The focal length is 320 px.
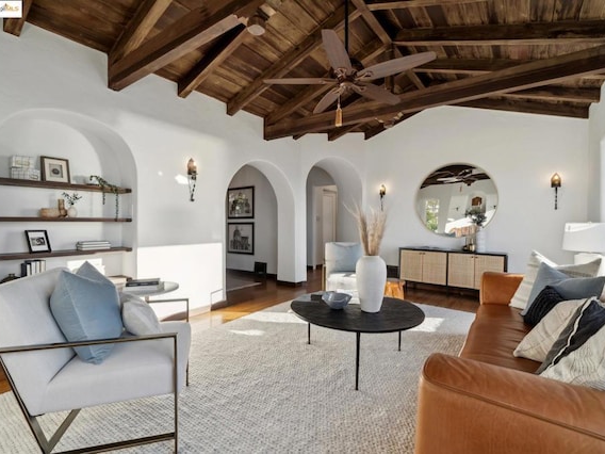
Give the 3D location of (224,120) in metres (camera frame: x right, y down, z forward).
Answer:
(-1.11, -1.51, 4.57)

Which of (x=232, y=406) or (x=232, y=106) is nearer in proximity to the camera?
(x=232, y=406)

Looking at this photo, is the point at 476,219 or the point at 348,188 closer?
the point at 476,219

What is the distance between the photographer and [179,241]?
408 centimetres

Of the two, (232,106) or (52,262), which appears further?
(232,106)

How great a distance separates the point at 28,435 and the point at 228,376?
1.15 m

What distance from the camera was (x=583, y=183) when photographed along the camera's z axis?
4544 mm

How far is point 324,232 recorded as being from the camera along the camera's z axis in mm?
8083

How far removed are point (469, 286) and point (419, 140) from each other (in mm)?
2752

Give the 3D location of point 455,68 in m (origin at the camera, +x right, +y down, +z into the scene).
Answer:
(1.92, -1.98, 3.97)

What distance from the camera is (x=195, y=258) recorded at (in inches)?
168

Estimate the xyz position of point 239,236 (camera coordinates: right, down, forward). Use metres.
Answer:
(-1.48, 0.21, 7.54)

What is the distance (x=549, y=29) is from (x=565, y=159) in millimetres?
2492

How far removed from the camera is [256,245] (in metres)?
7.16

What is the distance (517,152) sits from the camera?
5.02 meters

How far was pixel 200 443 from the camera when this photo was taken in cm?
172

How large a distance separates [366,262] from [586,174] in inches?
167

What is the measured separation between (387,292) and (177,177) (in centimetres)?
304

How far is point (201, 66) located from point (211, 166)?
4.11 ft

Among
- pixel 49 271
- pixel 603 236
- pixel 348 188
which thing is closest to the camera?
pixel 49 271

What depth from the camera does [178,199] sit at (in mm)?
4058

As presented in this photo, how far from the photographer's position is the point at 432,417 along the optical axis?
100 centimetres

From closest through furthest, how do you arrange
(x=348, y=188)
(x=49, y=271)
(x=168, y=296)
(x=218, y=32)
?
(x=49, y=271), (x=218, y=32), (x=168, y=296), (x=348, y=188)
